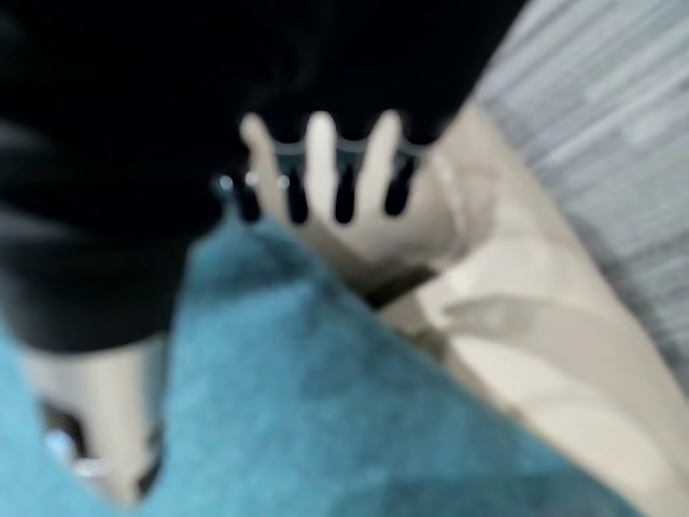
[request] Which one is farther, camera-wise: the surface at (568, 381) or the surface at (150, 379)? Format: JSON
[reply] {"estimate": "surface at (568, 381)"}
[request] How far away does the surface at (336, 393) sit from the point where this was shot (mm)? A rough figure will do. Format: JSON
[reply] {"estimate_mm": 106}
[request] Depth reading at the surface at (536, 394) (mm)? A rough figure will do. Format: JSON
[reply] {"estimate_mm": 134}
